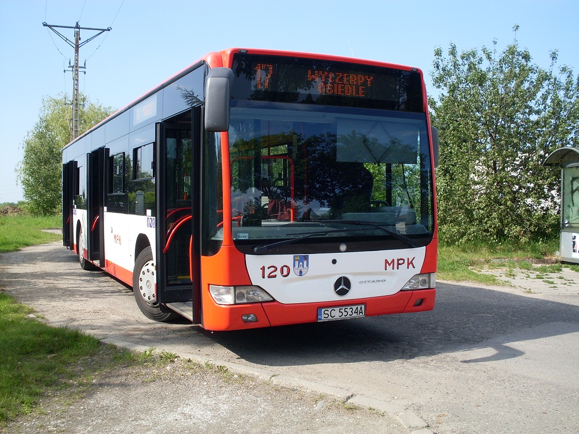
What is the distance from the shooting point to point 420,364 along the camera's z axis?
5.95m

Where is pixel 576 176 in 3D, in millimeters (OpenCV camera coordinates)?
(7567, -1061, 15516)

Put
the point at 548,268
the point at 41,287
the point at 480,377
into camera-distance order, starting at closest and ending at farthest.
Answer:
the point at 480,377 → the point at 41,287 → the point at 548,268

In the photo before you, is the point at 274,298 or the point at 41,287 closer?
the point at 274,298

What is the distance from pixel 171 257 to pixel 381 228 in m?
2.59

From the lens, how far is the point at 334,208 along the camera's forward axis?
5.98 metres

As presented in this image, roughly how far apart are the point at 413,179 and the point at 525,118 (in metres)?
12.5

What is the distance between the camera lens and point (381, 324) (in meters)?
7.93

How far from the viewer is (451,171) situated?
18.1 meters

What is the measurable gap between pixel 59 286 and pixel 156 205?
526 centimetres

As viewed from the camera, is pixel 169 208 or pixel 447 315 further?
pixel 447 315

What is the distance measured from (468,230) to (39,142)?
3972 centimetres

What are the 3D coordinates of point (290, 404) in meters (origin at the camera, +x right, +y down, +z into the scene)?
(0.01, 1.49, 4.68)

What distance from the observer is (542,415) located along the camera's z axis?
4508mm

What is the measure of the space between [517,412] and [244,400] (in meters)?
2.15

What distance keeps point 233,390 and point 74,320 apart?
370 cm

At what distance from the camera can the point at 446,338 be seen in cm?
715

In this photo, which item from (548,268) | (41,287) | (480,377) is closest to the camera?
(480,377)

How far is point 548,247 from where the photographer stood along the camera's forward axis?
16625mm

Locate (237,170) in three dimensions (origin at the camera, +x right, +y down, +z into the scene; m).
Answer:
(-0.50, -0.45, 5.62)

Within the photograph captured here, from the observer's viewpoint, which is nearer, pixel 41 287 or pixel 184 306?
pixel 184 306

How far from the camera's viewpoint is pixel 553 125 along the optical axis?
1714cm

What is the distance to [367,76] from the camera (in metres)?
6.34
